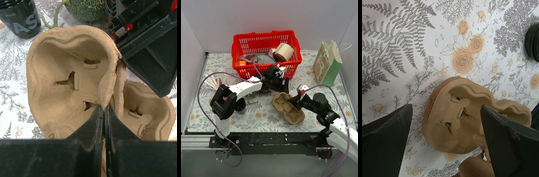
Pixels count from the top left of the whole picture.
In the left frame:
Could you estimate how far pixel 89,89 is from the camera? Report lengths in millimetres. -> That's 191 mm.
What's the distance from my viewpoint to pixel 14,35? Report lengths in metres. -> Roughly 0.418 m.
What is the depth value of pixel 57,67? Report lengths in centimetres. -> 18.9 cm or so.
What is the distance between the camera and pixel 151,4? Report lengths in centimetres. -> It's 13.7 cm away.
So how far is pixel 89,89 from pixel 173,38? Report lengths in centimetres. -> Looks like 9.5 cm.
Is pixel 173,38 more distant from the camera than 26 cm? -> No
